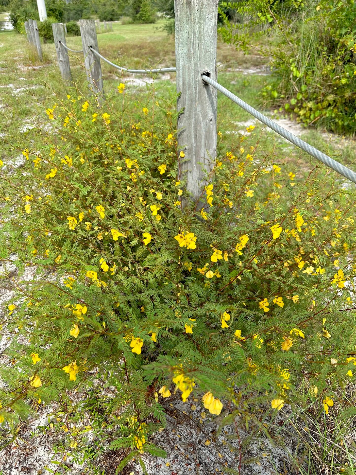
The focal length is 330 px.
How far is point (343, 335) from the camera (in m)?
1.379
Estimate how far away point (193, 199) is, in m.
1.945
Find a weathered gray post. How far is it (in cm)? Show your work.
Pixel: (90, 56)
Edges: (86, 20), (97, 94)
Apparent size = √((97 - 86)² + (94 - 20)²) = 75 px
Real size ≈ 68.0 cm
Depth = focal length × real size / apparent size = 330 × 68.0 / 75 = 299.2 cm
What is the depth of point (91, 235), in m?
1.845
